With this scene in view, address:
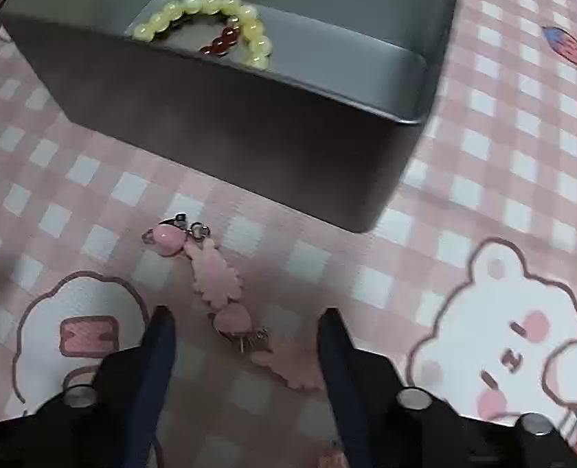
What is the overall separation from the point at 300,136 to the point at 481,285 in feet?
0.287

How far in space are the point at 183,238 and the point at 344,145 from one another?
0.226ft

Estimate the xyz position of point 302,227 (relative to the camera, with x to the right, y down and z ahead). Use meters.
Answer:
(0.005, -0.002, 0.149)

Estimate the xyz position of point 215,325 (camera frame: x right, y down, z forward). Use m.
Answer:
(-0.024, 0.031, 0.137)

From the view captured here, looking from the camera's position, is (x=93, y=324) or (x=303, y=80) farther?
(x=303, y=80)

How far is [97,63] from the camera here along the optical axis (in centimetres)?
10.9

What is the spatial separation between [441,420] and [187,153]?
0.383ft

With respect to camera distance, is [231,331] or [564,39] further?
[564,39]

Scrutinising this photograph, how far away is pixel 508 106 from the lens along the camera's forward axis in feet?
0.552

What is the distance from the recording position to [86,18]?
0.151m

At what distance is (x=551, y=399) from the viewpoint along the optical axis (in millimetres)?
127

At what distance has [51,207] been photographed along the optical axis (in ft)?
0.495

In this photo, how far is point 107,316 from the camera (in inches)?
5.40

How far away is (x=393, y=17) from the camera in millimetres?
161

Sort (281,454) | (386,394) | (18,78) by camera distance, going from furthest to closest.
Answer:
1. (18,78)
2. (281,454)
3. (386,394)

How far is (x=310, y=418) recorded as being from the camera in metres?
0.127

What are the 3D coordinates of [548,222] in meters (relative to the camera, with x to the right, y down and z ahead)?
(0.107, -0.003, 0.150)

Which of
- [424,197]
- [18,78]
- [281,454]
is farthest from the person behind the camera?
[18,78]

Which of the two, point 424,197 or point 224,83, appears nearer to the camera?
point 224,83

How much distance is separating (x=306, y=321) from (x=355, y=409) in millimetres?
56

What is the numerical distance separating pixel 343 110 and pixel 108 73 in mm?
73

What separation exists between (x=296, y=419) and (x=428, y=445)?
0.068 m

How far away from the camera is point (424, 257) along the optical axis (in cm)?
14.6
